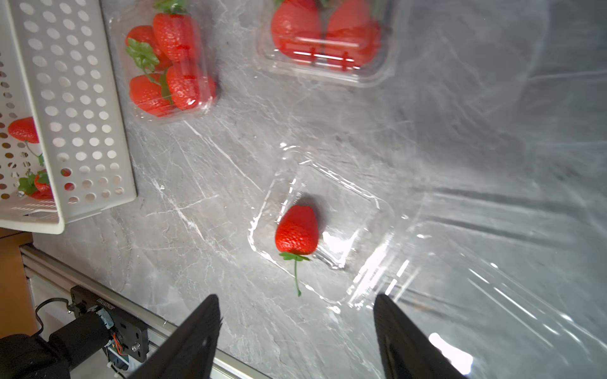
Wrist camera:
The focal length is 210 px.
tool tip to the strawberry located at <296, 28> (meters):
0.16
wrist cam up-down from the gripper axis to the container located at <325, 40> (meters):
up by 0.11
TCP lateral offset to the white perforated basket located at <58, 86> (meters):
left by 0.26
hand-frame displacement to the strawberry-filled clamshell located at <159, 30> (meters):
left by 0.12, then up by 0.12, then forward by 0.16
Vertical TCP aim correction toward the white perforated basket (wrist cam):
up
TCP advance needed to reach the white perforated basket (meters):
0.18
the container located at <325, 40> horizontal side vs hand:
right
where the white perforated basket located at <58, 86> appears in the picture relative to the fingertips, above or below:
above
